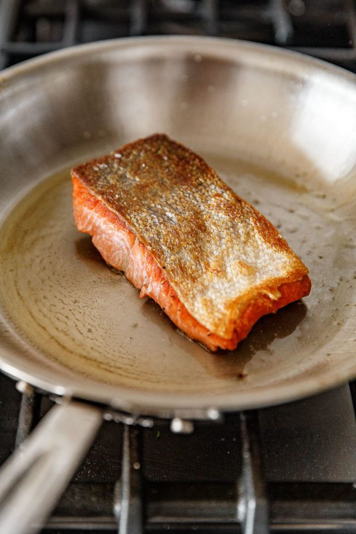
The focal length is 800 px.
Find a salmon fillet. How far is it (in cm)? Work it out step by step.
Pixel: (187, 239)
Opposite edges: (87, 162), (276, 310)
Span in the image = √((276 − 87)² + (310 − 162)²) = 240 px
Physical span ≈ 11.5 cm
Depth = focal length × physical span / span in the image = 800 × 11.5 / 240 = 38.3 cm
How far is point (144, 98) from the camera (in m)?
0.479
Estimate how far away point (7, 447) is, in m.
0.361
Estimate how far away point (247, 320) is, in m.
0.361
